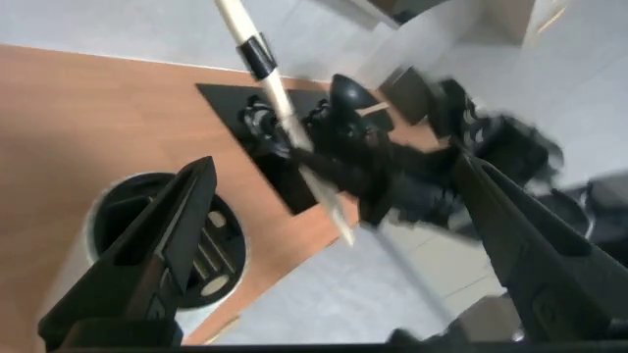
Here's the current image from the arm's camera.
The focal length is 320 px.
Question: What's the depth of pixel column 138, row 105 in this frame?
a: 62 cm b: 91 cm c: 133 cm
Answer: a

Question: Which lies at a shorter distance from the camera: pixel column 225, row 182 or pixel column 397, row 69?
a: pixel column 397, row 69 b: pixel column 225, row 182
Answer: b

Question: Quick one: pixel column 511, row 38 or pixel column 133, row 48, which is farther out from the camera?
a: pixel column 133, row 48 b: pixel column 511, row 38
Answer: b

Question: distance camera pixel column 277, row 336
a: 142 cm b: 83 cm c: 243 cm d: 48 cm
Answer: a

Question: Give an estimate of the distance between pixel column 138, row 105 and pixel column 277, row 336.
a: 118 cm b: 178 cm
Answer: a

Question: How far does pixel column 280, row 166 lie from the point of view of this shot?
a: 83 cm b: 53 cm
Answer: a

Question: how far away is pixel column 225, row 182 from pixel column 511, row 38
a: 44 cm b: 178 cm c: 89 cm d: 359 cm
Answer: b

